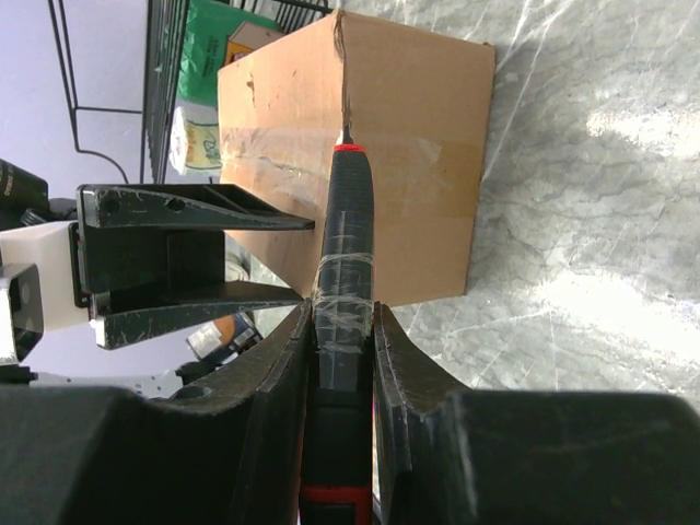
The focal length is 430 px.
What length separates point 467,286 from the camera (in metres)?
0.293

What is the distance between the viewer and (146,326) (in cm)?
25.1

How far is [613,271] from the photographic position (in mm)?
206

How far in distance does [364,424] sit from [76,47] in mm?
883

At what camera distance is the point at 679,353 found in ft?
0.604

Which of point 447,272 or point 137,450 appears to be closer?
point 137,450

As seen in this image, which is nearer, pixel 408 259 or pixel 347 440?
pixel 347 440

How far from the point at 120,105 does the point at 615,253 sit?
0.848 m

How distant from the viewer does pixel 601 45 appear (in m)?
0.203

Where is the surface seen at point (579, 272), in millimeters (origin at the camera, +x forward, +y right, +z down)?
(222, 115, 7)

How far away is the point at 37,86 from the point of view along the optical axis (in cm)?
71.7

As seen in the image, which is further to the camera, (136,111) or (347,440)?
(136,111)

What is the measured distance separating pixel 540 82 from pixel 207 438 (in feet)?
0.807

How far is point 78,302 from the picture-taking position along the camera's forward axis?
0.795 ft

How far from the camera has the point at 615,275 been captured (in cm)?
20.6

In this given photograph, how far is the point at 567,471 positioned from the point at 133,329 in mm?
259

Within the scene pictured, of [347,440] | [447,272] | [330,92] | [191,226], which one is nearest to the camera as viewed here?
[347,440]

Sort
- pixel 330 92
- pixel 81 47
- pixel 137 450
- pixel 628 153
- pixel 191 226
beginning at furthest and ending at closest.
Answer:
pixel 81 47, pixel 191 226, pixel 330 92, pixel 628 153, pixel 137 450

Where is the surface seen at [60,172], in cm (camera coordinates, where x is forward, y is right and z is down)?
(76.4, -53.5, -15.8)

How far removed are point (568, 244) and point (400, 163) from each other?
0.099 m

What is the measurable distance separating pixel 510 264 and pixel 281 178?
0.163 metres

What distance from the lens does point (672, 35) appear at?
178mm

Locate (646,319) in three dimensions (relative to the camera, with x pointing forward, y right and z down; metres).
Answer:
(0.195, 0.132, 0.027)
